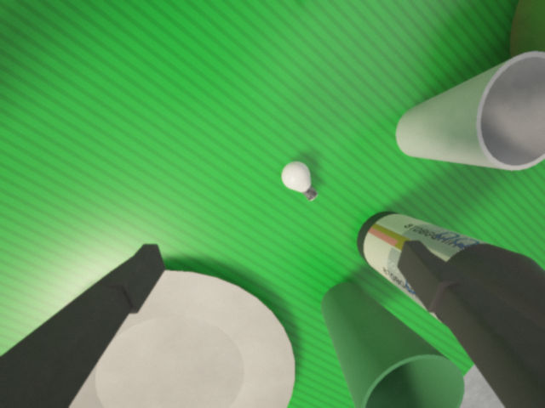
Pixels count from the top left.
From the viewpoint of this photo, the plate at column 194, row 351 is 9.2 in away.
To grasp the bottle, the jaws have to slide right.
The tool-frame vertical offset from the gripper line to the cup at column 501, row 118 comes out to 1.9 in up.
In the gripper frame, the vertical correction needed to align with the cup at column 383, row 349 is 3.7 in down.
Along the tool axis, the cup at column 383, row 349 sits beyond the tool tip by 0.6 in.
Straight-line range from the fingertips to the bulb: 4.2 in.
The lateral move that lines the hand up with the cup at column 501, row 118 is 7.1 in to the right.
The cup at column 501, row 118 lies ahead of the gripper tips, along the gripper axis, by 4.5 in.
